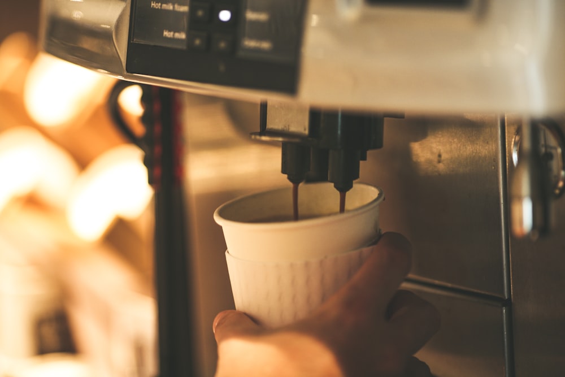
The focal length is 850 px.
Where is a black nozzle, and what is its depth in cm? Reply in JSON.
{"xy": [343, 168], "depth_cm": 46.3}
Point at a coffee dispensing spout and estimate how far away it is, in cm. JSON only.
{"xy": [320, 141], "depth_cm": 45.0}
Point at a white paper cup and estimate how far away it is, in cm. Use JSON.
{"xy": [295, 247], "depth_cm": 44.6}
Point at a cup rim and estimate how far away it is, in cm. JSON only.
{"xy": [296, 222], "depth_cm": 44.1}
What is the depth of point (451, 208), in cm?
54.9
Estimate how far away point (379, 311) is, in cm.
44.3
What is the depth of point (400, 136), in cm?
56.7
